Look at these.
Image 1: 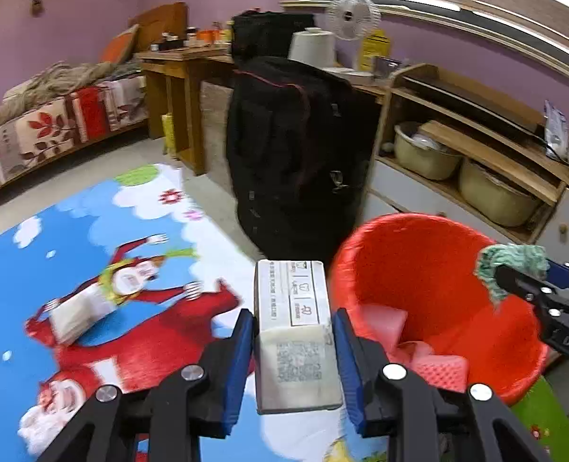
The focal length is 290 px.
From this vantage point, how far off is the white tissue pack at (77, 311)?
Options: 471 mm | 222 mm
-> 222 mm
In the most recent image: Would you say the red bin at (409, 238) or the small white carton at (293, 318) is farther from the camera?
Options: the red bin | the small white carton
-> the red bin
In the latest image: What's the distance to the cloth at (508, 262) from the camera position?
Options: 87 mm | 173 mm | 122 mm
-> 173 mm
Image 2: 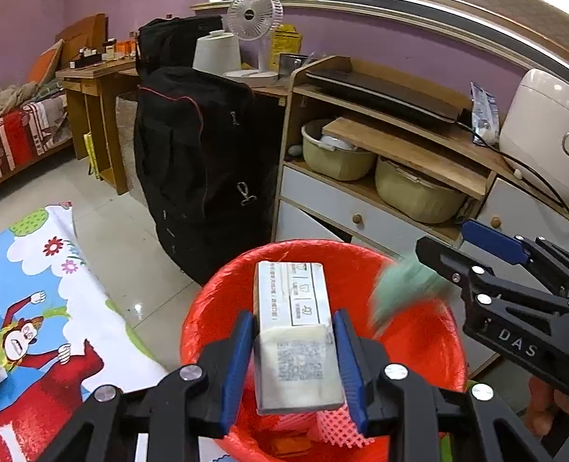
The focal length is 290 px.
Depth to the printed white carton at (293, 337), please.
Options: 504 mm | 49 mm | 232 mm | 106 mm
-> 106 mm
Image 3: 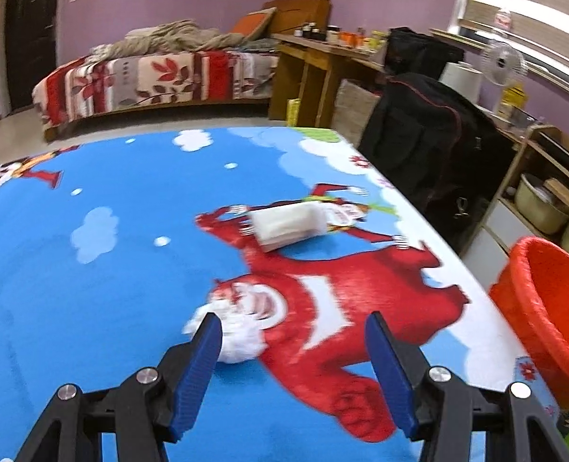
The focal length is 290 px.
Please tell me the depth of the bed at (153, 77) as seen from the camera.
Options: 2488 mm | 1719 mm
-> 1719 mm
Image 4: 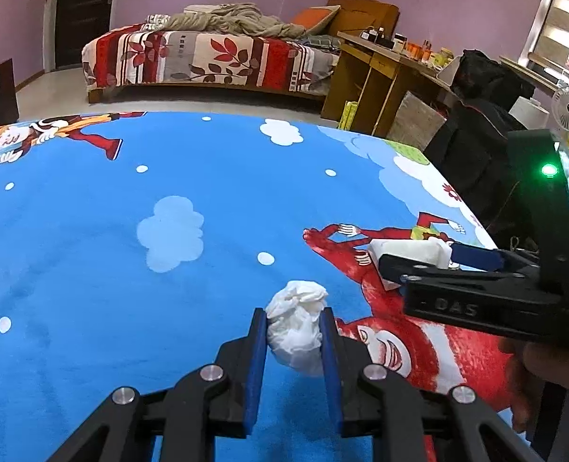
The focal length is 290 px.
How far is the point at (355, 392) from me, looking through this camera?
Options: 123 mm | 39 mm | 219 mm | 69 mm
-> 69 mm
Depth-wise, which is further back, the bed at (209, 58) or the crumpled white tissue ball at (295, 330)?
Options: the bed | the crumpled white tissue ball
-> the bed
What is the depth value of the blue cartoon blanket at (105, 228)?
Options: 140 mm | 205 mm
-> 205 mm
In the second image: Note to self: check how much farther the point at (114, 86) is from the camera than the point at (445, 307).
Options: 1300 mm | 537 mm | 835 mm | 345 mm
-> 835 mm
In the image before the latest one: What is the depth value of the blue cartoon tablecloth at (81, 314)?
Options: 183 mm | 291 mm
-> 183 mm
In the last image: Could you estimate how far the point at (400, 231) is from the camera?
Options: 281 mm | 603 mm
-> 281 mm
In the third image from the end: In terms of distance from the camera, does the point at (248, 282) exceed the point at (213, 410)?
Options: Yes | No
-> Yes
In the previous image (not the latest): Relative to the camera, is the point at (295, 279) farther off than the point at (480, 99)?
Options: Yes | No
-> No
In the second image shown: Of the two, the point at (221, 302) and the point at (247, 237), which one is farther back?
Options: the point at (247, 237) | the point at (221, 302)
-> the point at (247, 237)
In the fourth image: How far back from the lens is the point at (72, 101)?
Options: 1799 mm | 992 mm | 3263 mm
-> 1799 mm
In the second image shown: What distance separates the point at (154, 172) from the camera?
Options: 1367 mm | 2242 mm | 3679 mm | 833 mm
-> 833 mm
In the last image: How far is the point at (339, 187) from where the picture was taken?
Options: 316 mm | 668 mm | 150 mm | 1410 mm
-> 316 mm
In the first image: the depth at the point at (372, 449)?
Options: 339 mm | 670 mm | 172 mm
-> 172 mm
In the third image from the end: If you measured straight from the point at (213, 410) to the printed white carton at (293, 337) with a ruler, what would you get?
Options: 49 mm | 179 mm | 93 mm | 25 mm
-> 49 mm
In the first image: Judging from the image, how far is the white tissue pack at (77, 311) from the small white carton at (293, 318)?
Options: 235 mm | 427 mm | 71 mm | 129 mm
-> 235 mm
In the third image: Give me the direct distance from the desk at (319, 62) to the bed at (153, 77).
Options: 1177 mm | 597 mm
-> 1177 mm
